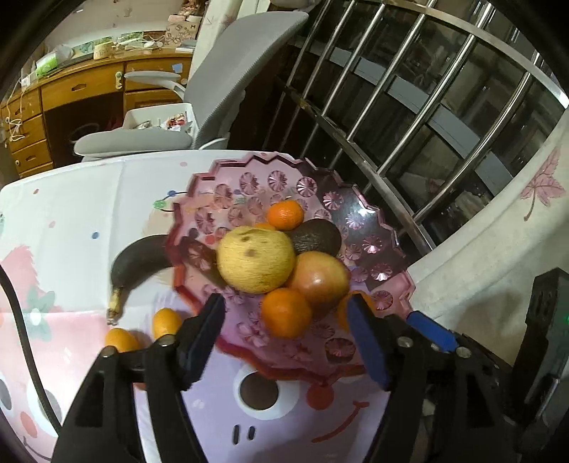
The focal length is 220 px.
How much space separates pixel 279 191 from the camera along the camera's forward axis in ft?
0.970

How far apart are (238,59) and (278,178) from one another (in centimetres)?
35.0

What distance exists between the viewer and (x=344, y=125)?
455 mm

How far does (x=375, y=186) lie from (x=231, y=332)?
376mm

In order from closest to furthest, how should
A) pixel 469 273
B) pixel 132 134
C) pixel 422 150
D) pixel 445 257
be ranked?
pixel 469 273, pixel 445 257, pixel 132 134, pixel 422 150

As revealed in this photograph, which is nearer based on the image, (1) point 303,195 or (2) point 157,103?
(1) point 303,195

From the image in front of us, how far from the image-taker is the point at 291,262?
0.624 ft

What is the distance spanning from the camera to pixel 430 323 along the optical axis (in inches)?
6.22

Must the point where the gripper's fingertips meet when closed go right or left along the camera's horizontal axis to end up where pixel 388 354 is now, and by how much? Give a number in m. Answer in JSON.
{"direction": "right", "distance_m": 0.039}

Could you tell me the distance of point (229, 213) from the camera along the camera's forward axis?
0.249 meters

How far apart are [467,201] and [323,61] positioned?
1.640 feet

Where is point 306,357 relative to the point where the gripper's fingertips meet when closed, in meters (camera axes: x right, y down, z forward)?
(0.018, 0.059, 0.030)

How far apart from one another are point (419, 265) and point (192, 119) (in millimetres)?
721

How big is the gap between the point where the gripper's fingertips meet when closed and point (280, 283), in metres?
0.056

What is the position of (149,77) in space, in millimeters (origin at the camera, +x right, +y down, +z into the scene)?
(-494, -606, 522)

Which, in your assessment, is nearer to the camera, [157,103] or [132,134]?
[132,134]

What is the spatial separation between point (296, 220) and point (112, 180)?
0.923ft

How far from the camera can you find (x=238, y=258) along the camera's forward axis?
17.1 cm

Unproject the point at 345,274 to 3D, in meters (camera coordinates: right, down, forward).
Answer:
(0.061, 0.032, 0.207)

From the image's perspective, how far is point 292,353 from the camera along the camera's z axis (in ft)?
0.526

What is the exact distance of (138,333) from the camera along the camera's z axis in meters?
0.166

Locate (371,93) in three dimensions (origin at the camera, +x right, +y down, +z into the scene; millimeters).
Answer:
(187, -317, 364)

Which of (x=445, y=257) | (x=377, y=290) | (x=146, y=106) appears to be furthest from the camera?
(x=146, y=106)

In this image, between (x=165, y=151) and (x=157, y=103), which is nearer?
(x=165, y=151)

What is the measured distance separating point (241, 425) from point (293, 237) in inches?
8.15

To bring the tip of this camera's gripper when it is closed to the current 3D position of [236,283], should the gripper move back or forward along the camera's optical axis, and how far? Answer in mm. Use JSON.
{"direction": "forward", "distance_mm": 49}

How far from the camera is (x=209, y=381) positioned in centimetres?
16.7
